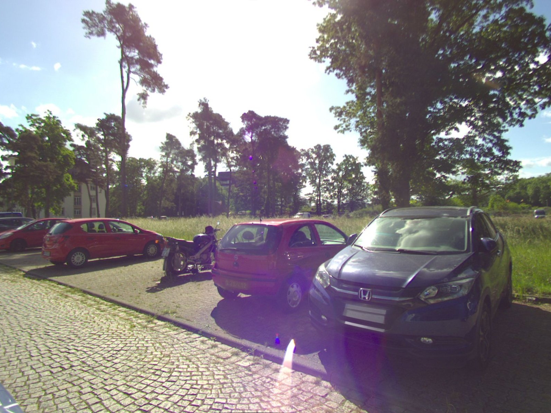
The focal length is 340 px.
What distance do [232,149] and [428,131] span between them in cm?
4020

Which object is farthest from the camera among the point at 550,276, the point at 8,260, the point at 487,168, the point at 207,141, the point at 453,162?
the point at 207,141

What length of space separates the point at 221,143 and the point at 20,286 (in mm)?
52180

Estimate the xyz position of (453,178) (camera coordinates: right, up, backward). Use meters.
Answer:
(12.38, 1.94, -24.79)

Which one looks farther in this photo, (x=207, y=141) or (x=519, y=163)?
(x=207, y=141)

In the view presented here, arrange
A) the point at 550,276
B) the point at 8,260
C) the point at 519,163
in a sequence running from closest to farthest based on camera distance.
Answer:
the point at 550,276 → the point at 8,260 → the point at 519,163

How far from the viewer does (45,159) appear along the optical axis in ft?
173

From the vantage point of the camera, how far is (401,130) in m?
21.5

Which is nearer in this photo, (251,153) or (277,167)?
(251,153)

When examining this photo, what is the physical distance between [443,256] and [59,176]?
2564 inches

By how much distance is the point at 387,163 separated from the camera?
22.3 metres

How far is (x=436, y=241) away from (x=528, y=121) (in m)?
31.1

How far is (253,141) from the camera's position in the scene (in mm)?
63373

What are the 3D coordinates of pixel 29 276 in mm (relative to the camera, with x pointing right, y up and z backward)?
(-6979, -1934, -9353)

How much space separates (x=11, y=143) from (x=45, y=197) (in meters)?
14.2

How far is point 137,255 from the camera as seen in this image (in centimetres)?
1152

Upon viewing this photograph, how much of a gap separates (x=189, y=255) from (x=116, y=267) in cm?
388

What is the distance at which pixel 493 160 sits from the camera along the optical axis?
2540cm

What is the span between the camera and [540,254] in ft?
23.9

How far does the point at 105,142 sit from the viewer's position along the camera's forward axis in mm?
54617

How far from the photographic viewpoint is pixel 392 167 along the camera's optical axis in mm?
22542

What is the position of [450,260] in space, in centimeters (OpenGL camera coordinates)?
(175, -52, -358)
